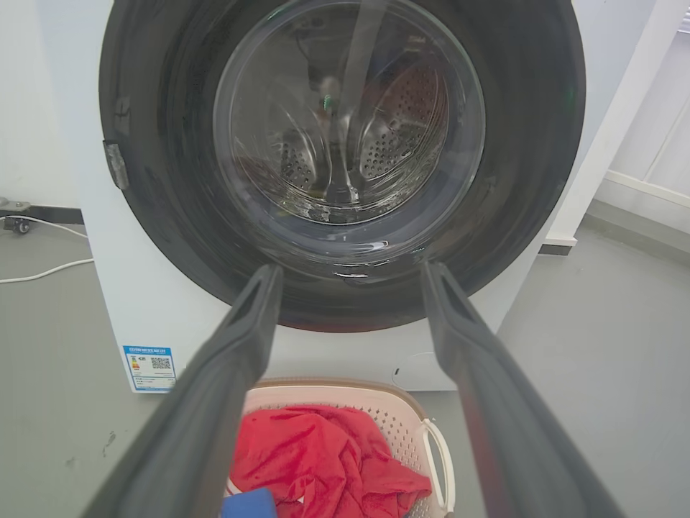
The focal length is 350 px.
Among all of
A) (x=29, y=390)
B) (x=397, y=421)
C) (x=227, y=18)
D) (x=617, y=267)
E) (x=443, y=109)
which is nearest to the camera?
(x=227, y=18)

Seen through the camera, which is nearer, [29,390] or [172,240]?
[172,240]

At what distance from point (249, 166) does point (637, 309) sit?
122.4 cm

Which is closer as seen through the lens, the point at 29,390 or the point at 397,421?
the point at 397,421

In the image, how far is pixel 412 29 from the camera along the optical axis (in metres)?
0.335

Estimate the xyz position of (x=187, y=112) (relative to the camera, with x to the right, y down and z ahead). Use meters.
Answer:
(-0.159, -0.148, 0.359)

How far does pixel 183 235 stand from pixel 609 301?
1.222m

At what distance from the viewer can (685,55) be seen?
49.84 inches

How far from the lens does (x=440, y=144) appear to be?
1.401 ft

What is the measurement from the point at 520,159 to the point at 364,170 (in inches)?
7.42

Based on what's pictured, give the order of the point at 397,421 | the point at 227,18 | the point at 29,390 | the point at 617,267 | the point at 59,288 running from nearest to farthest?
1. the point at 227,18
2. the point at 397,421
3. the point at 29,390
4. the point at 59,288
5. the point at 617,267

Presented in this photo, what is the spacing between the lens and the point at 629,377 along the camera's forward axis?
2.645 ft

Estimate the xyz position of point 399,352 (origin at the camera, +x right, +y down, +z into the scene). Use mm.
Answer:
(92, 161, 605)

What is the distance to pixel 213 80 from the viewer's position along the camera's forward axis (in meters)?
0.354

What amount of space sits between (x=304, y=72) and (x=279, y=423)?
0.453 meters

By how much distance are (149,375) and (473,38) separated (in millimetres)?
649

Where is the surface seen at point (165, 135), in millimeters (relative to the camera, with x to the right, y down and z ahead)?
(-181, -124, 360)

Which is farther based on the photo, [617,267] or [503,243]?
[617,267]

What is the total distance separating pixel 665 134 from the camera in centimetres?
142.9

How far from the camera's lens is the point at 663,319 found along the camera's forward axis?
1006 mm

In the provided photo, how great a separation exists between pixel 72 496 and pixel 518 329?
0.940 metres

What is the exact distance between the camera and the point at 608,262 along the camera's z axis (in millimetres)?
1269

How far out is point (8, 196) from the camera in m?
0.994
